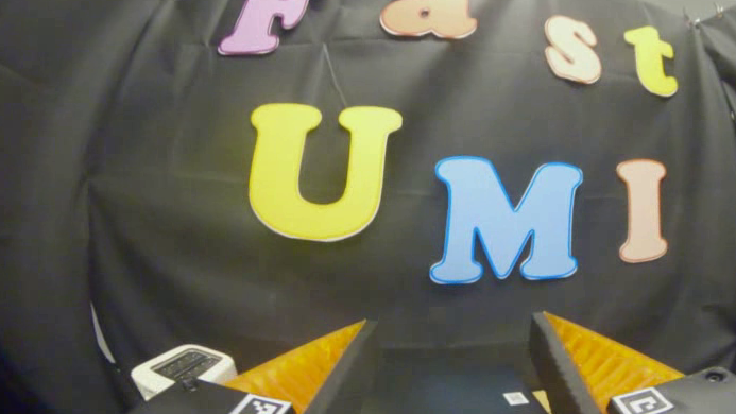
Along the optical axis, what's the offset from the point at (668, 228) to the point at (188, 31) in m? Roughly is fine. 0.15
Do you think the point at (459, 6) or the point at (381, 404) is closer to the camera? point at (381, 404)
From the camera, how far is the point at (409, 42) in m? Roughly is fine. 0.78
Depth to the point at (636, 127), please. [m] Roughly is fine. 0.71
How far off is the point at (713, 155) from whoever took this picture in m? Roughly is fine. 0.60
